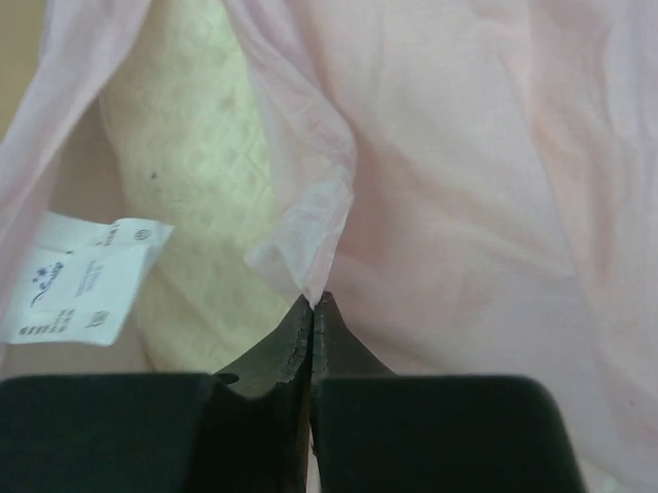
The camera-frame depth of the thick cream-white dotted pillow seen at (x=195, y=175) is 18.7 centimeters.
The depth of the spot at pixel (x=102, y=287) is 13.9 centimeters.
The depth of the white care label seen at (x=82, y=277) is 14.4 centimeters.
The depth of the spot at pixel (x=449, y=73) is 16.2 centimeters.
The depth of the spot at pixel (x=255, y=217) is 18.2 centimeters.
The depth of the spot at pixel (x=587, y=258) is 15.7 centimeters.
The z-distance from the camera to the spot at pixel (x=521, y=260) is 15.9 centimeters.
